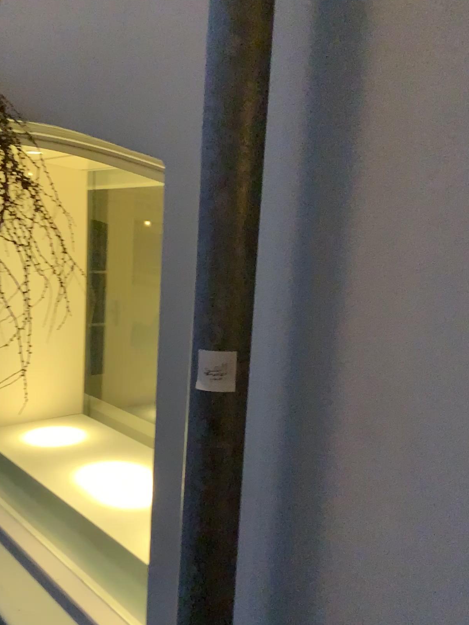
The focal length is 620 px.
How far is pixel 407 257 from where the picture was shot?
705 millimetres

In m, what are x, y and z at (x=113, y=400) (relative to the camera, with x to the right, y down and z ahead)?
(-0.51, 0.37, 2.59)

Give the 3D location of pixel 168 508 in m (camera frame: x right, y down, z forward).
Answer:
(-0.11, 0.34, 1.06)

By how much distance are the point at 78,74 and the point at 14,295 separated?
1.68 ft

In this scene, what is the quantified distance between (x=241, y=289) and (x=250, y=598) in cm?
48

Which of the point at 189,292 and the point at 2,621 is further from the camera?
the point at 2,621

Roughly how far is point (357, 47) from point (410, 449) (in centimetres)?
48

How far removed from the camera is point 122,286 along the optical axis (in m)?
2.63

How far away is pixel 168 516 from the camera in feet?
3.49

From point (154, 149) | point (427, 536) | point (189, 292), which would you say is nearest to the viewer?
point (427, 536)

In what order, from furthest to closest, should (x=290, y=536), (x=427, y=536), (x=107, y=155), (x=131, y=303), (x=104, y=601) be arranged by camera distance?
(x=131, y=303)
(x=104, y=601)
(x=107, y=155)
(x=290, y=536)
(x=427, y=536)

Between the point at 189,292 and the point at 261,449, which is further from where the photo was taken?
the point at 189,292

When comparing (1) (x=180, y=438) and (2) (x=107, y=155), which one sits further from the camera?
(2) (x=107, y=155)

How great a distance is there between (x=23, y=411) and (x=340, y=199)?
196 centimetres

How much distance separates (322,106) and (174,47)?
1.14ft

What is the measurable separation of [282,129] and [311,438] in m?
0.42

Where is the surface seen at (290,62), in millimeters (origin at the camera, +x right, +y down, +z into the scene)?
(75, -333, 829)

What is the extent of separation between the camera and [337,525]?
2.59 ft

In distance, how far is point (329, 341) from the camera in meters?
0.80

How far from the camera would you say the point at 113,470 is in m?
2.06

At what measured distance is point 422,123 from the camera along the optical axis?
2.26ft

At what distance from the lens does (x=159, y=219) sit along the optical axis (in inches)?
41.2

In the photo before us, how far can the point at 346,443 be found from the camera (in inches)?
30.6
